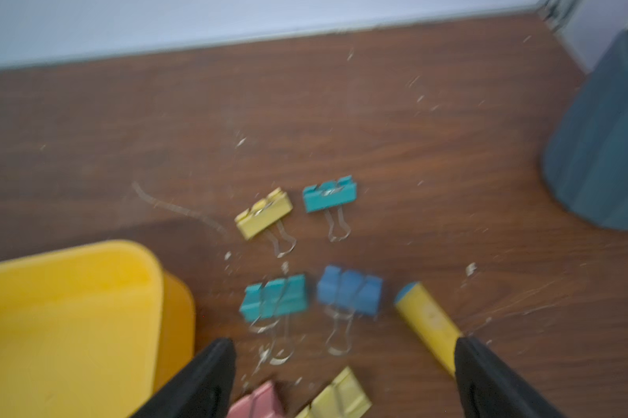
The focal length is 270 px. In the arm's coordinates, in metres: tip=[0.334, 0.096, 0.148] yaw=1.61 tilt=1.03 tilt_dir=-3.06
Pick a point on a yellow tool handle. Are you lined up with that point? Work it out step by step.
Yellow tool handle: pixel (428, 321)
Going straight down, the gripper lands at: (343, 370)
Gap right in the picture ≈ 0.065 m
Gap up in the picture ≈ 0.030 m
Picture right, in the arm's axes = (cos(yaw), sin(yaw)) = (cos(1.61), sin(1.61)) = (-0.039, 0.999)
Picture up, in the arm's axes = (-sin(yaw), cos(yaw)) = (-0.999, -0.039)
Move = gap right × picture right + gap up × picture up = 0.065 × (-0.039, 0.999) + 0.030 × (-0.999, -0.039) = (-0.033, 0.064) m
New position = tip + move = (0.334, 0.096) + (-0.033, 0.064) = (0.301, 0.160) m
Distance to move = √((-0.033)² + 0.064²) = 0.072 m
Lined up (within 0.02 m)? 0.072 ≥ 0.02, so no
